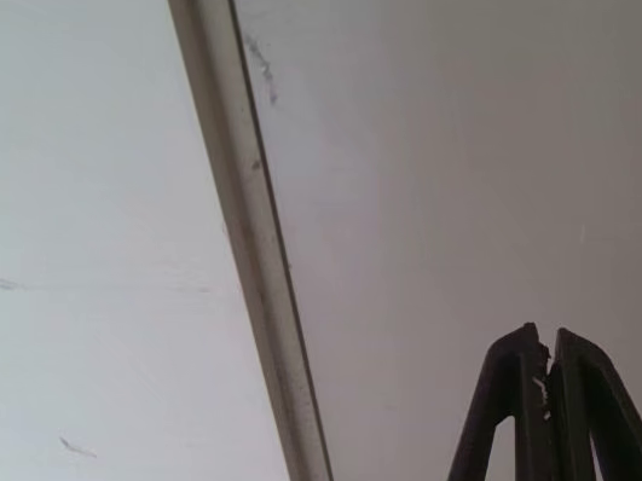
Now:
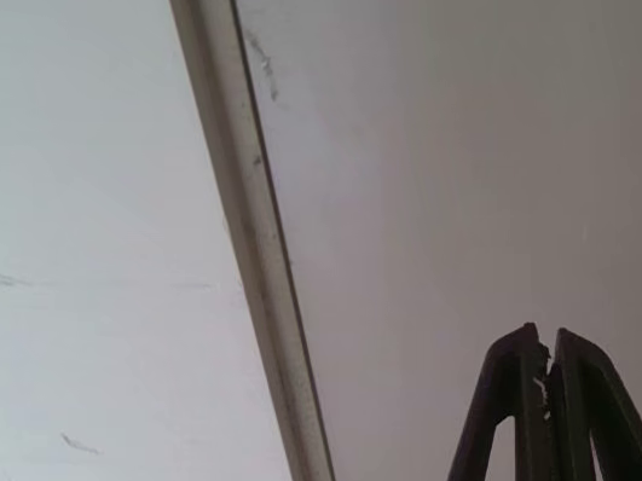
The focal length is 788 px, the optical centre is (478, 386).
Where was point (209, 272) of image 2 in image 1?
[208, 276]
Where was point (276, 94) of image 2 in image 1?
[275, 99]
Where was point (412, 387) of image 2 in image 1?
[411, 390]
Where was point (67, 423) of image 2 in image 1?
[65, 427]
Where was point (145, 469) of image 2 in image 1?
[144, 473]
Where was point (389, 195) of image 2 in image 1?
[388, 199]
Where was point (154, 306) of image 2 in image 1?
[153, 310]
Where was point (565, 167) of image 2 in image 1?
[563, 171]
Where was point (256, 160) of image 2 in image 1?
[256, 164]
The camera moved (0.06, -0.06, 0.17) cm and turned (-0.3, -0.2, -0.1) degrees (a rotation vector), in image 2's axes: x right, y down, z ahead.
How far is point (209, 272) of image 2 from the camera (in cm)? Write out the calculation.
In image 1: (208, 276)
Lens distortion: small
Corrected for the turn = (208, 276) rotated by (0.3, 0.2, 0.1) degrees = (211, 271)
Shift in x = 211 - 209 = 2 px, too small to triangulate
Depth ≈ 67.4 cm
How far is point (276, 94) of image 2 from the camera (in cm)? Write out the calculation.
In image 1: (275, 99)
Lens distortion: small
Corrected for the turn = (275, 99) rotated by (0.3, 0.2, 0.1) degrees = (278, 94)
Shift in x = 278 - 276 = 2 px, too small to triangulate
Depth ≈ 59.8 cm
